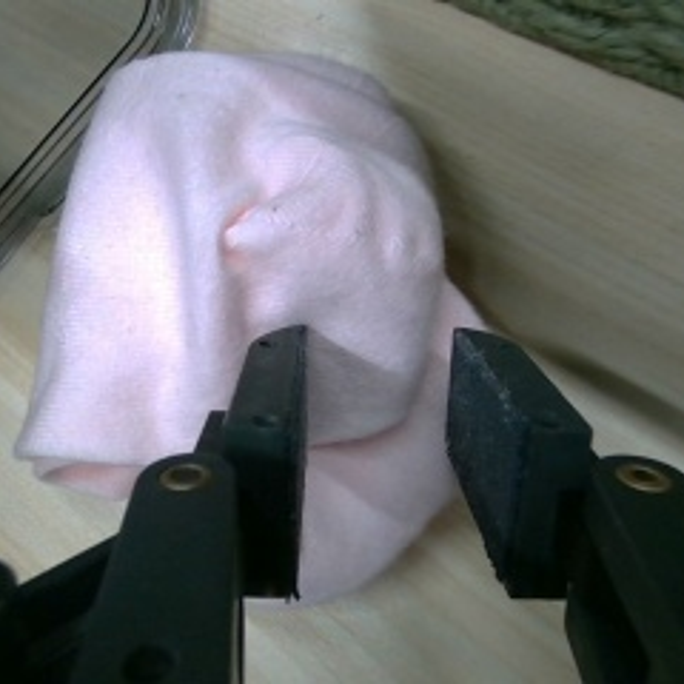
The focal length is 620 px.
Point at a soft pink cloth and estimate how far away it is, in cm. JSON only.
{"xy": [249, 226], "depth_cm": 9.6}
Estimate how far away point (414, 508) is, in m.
0.117
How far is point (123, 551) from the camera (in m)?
0.056
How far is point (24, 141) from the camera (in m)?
0.169
